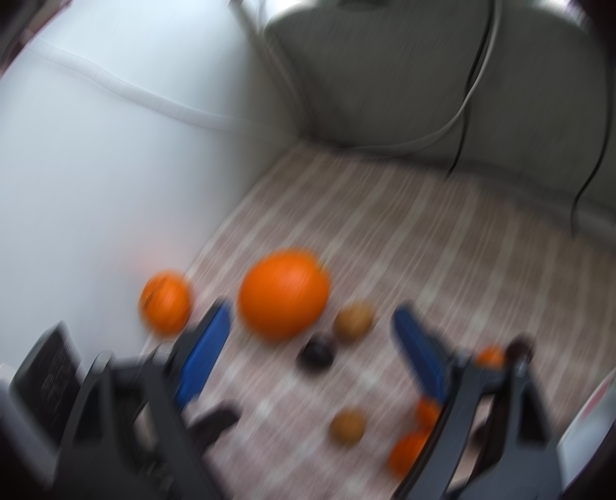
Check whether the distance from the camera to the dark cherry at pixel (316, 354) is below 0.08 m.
no
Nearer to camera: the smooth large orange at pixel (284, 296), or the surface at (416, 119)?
the smooth large orange at pixel (284, 296)
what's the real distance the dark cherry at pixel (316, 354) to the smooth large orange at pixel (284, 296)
0.049 m
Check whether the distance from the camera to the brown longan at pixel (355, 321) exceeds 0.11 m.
yes
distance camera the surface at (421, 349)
0.074 m
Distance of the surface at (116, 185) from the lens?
0.189 m
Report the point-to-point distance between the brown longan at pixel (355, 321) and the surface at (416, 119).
0.206 m
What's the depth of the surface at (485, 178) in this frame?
0.190 m
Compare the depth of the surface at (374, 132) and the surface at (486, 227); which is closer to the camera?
the surface at (486, 227)
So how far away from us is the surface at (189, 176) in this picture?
0.254 m
